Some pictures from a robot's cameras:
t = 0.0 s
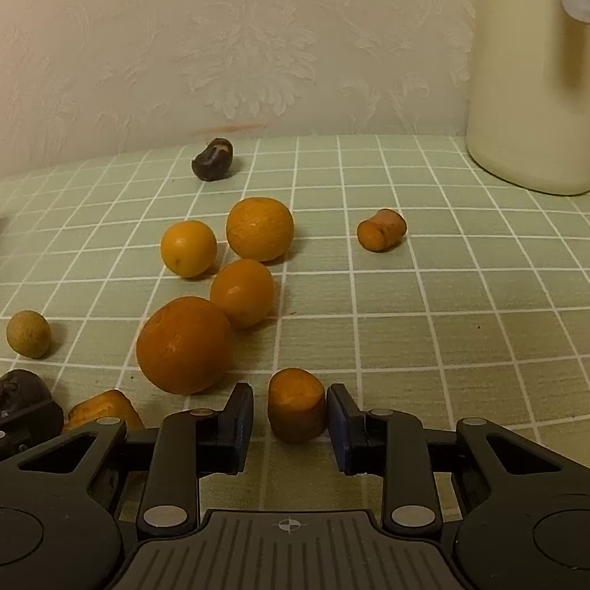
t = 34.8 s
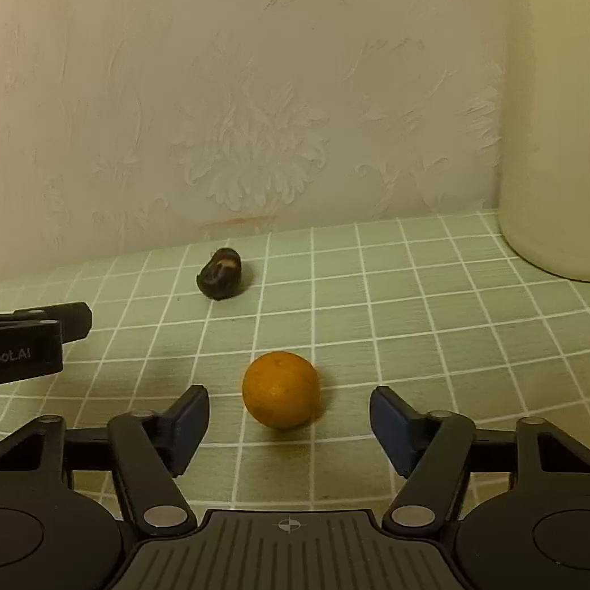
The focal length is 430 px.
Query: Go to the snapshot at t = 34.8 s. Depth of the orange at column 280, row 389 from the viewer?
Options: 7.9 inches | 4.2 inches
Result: 7.9 inches
